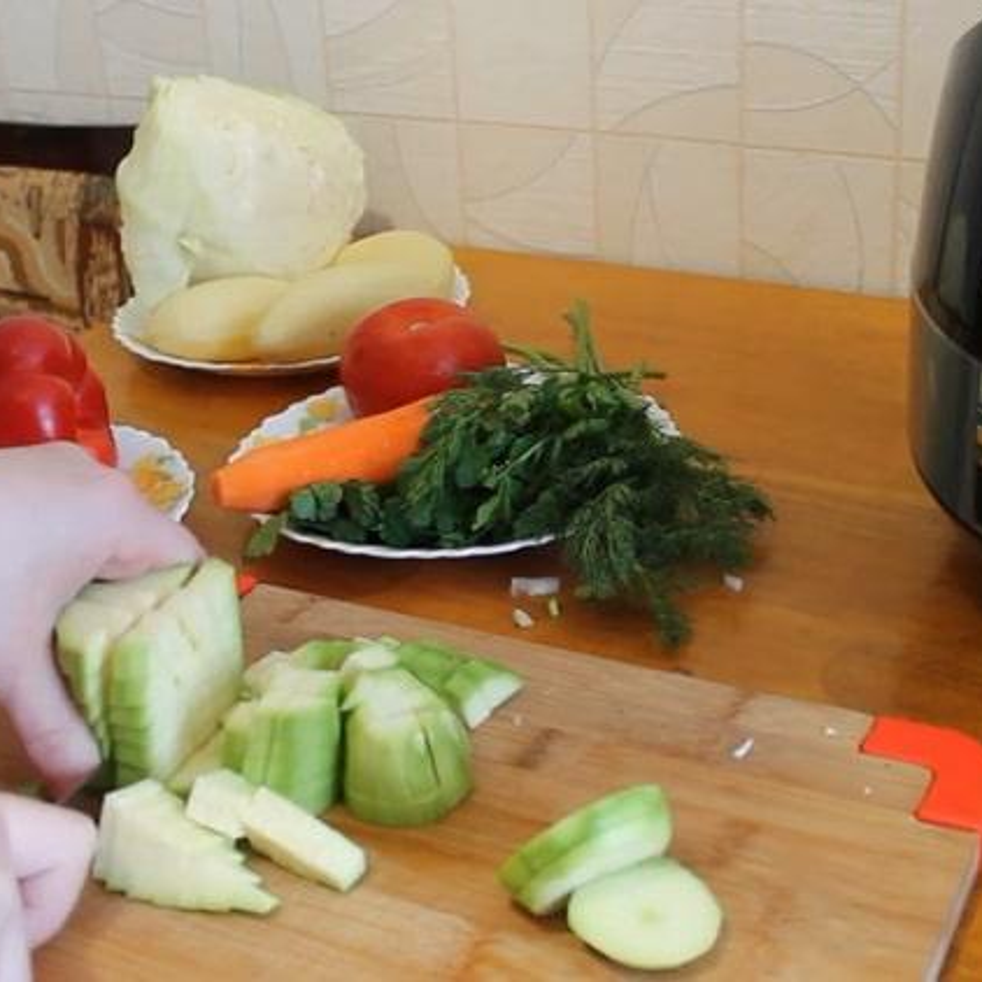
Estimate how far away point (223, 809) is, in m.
0.690
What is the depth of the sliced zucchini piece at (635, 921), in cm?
63.6
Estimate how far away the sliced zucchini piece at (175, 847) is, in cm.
66.6
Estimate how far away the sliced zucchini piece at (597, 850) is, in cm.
65.3
